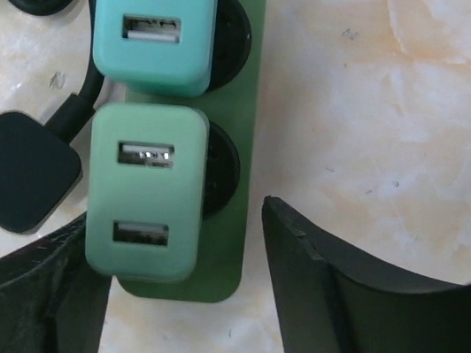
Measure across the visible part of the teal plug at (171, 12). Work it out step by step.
Actual span ≈ 2.6 cm
Edge pixels: (96, 7), (214, 16)
Apparent span = sqrt((214 - 96)^2 + (16 - 7)^2) = 118 px
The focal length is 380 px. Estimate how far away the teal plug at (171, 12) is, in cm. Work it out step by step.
Distance = focal length * actual span / apparent span = 380 * 2.6 / 118 = 8.4 cm
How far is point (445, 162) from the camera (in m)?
0.16
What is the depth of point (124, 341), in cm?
16.8
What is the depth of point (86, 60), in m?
0.16
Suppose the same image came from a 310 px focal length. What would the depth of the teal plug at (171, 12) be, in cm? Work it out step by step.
Distance = focal length * actual span / apparent span = 310 * 2.6 / 118 = 6.8 cm
